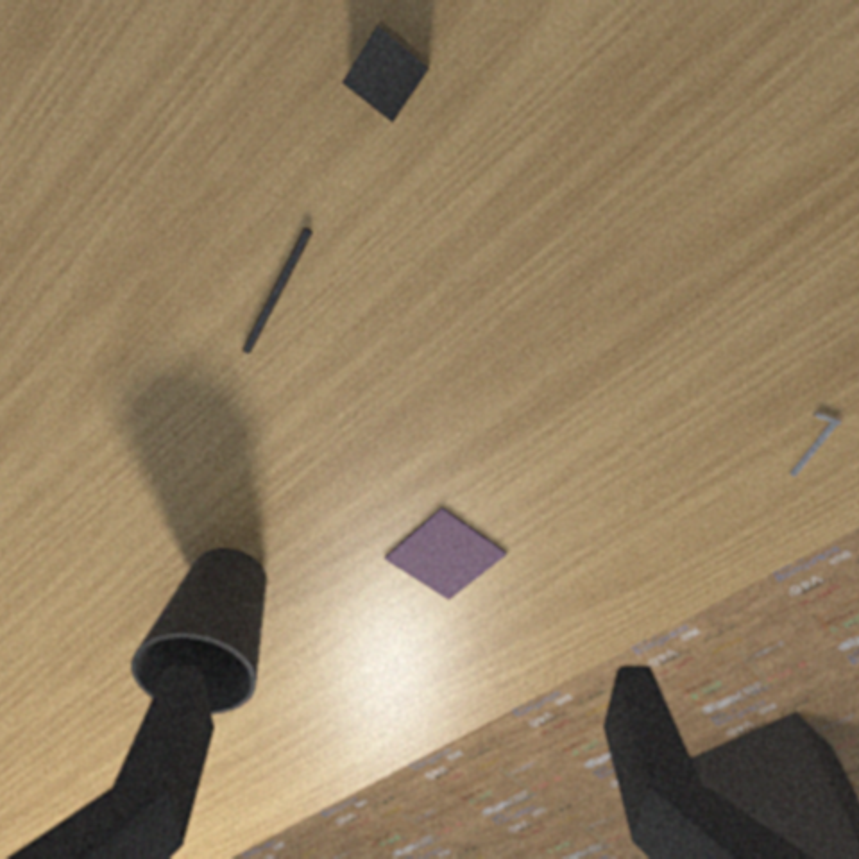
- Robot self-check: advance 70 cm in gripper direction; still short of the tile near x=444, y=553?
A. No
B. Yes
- A.
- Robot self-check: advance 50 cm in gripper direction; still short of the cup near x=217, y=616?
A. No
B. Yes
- A.
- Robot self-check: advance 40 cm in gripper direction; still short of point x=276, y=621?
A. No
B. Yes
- A.
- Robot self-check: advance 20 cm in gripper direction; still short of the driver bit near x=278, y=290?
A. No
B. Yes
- B.
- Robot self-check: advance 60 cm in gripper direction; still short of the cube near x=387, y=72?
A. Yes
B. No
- B.
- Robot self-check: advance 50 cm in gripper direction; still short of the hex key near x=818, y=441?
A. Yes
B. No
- B.
